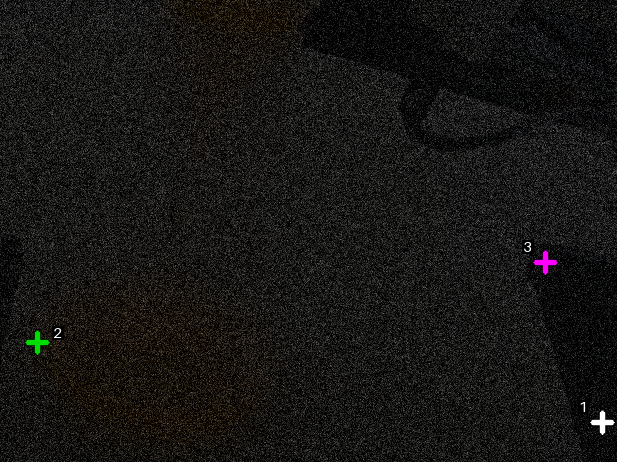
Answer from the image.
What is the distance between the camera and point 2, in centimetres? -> 28.6
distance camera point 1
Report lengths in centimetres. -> 8.9
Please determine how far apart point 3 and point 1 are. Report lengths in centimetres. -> 2.4
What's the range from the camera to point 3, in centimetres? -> 10.5
